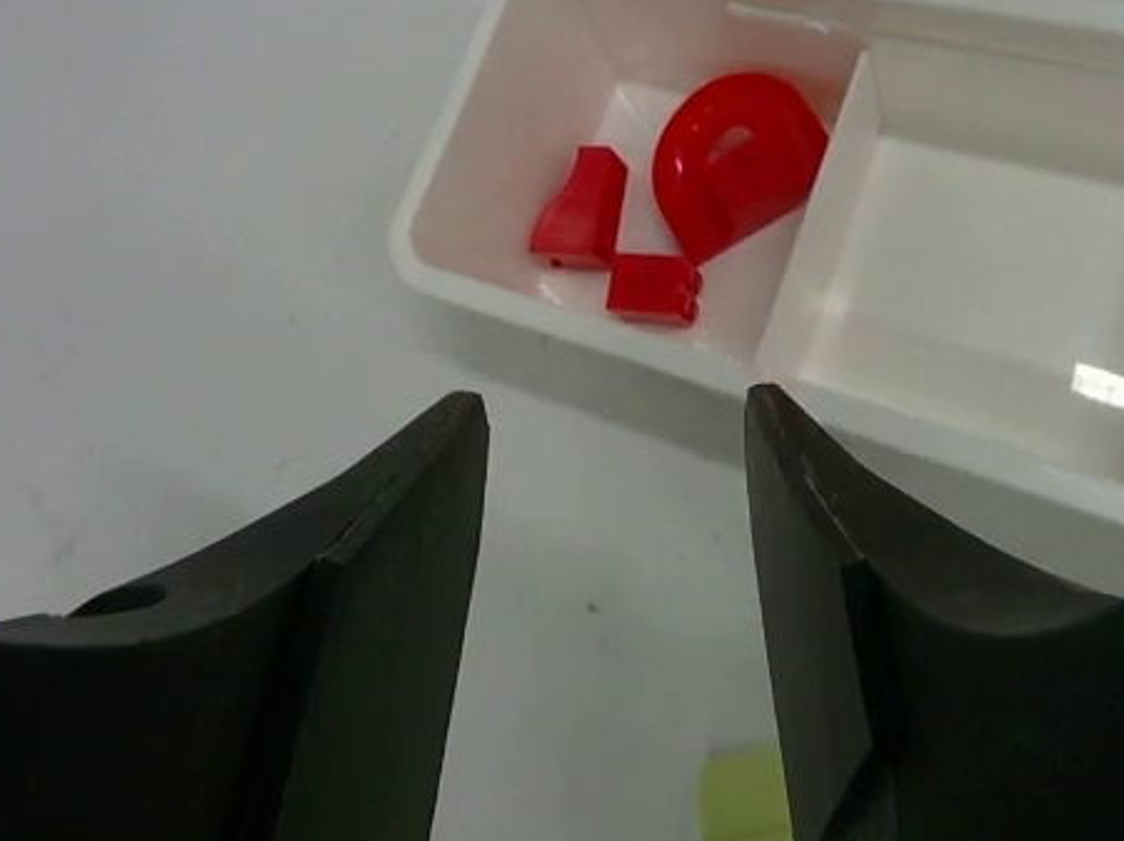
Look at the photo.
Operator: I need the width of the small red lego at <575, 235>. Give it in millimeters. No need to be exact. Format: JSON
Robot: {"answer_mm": 20}
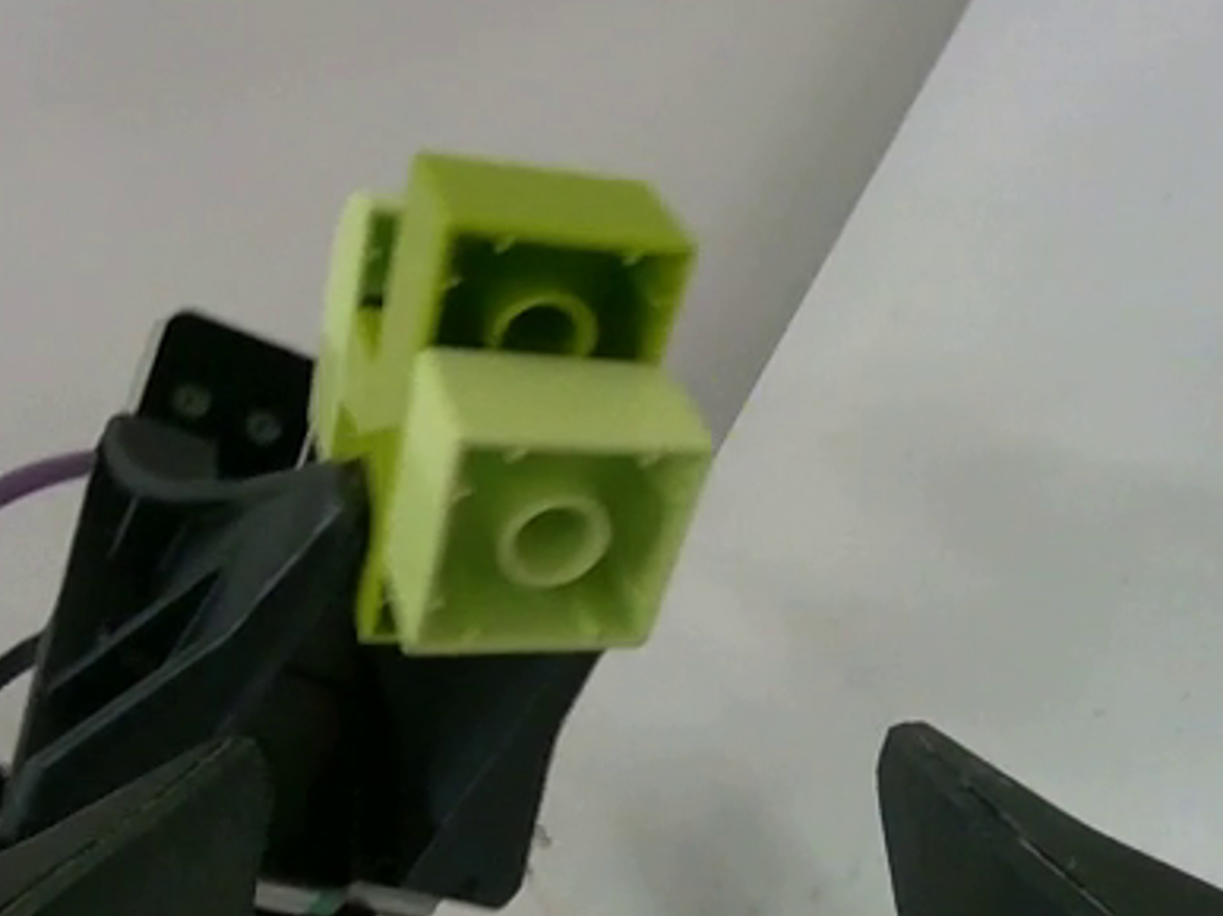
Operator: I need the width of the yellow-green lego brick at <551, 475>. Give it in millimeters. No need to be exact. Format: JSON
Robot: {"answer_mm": 36}
